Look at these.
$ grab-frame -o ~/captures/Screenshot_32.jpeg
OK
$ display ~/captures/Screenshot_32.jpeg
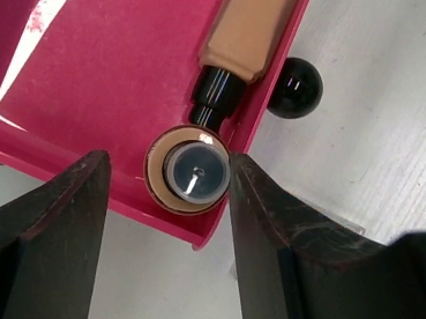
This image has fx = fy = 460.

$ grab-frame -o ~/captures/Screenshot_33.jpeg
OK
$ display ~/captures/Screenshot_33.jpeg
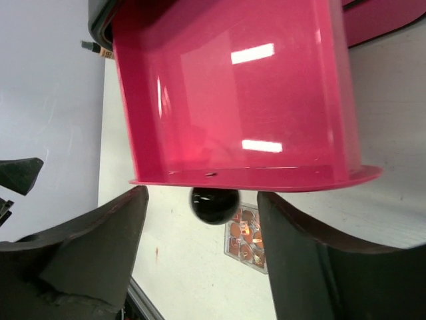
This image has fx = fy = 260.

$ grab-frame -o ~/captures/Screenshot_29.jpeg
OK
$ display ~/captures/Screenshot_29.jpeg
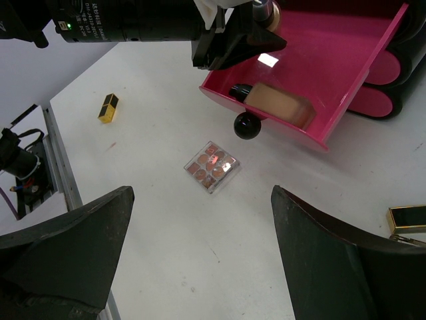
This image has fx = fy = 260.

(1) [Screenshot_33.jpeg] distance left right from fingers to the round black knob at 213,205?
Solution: right 0.6 centimeters
